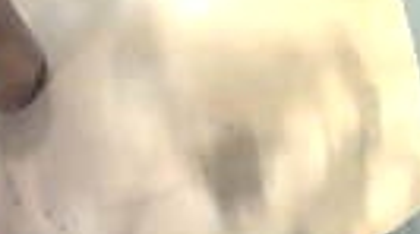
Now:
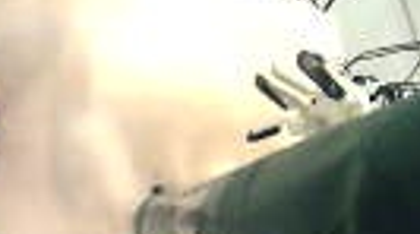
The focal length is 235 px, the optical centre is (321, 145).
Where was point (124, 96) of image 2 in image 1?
[191, 48]
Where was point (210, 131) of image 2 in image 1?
[279, 83]
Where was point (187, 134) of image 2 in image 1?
[257, 85]
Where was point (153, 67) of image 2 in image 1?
[218, 19]
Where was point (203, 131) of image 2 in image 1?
[272, 83]
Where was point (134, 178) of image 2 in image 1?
[204, 130]
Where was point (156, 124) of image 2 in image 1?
[225, 76]
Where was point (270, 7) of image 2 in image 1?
out of view
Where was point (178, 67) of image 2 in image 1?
[244, 19]
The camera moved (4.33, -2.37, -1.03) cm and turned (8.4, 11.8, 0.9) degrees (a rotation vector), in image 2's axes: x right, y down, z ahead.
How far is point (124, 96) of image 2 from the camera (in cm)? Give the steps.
In image 1: (191, 48)
Lens distortion: too large to triangulate
Depth by eye ≈ 29.1 cm
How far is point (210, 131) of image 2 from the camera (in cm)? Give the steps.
In image 1: (279, 83)
Lens distortion: too large to triangulate
Depth by eye ≈ 39.9 cm
